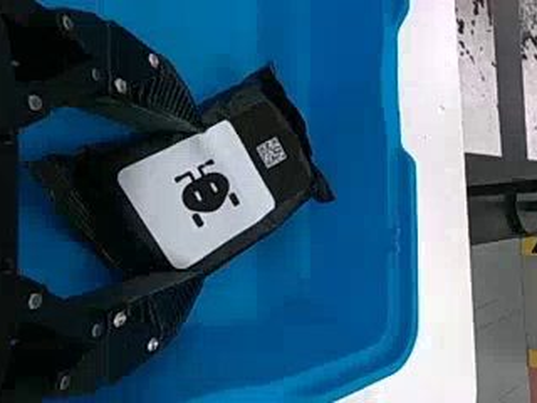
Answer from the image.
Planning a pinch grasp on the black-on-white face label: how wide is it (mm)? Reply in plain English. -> Looks like 58 millimeters.
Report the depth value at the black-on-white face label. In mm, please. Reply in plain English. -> 171 millimeters, roughly.
